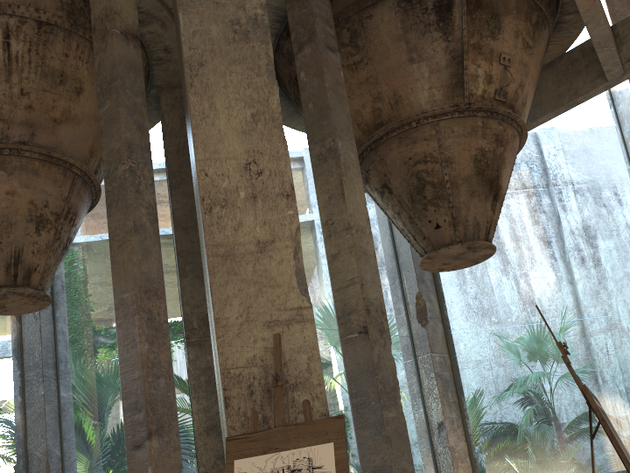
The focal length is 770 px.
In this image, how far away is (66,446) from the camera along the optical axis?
3394 cm

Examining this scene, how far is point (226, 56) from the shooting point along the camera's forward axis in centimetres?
546

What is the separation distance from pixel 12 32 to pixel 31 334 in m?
4.32

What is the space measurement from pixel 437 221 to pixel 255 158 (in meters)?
3.44

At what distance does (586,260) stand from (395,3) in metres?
49.1

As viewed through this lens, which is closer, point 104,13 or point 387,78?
point 104,13

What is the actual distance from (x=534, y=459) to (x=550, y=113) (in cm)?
3799

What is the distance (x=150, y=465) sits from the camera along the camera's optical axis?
5653 millimetres

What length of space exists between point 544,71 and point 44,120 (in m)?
6.26

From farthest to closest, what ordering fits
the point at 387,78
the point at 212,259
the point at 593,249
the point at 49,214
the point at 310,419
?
the point at 593,249
the point at 387,78
the point at 49,214
the point at 212,259
the point at 310,419

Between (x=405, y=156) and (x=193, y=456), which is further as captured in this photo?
(x=193, y=456)

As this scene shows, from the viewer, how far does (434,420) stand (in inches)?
404

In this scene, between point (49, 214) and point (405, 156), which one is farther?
point (405, 156)

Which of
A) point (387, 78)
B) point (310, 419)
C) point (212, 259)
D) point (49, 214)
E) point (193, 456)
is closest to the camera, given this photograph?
point (310, 419)

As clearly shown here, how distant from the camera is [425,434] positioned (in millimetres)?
38023

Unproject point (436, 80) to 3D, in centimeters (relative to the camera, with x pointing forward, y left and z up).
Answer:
(803, -120, 154)

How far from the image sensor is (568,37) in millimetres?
9838

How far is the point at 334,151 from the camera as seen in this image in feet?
22.8

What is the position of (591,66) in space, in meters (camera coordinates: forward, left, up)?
(9.86, -3.33, 2.02)

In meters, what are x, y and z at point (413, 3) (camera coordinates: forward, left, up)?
(7.99, -0.96, 2.26)

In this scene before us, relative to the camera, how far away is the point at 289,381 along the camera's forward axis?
424cm

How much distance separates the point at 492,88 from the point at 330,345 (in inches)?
1521

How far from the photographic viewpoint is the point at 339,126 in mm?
7068
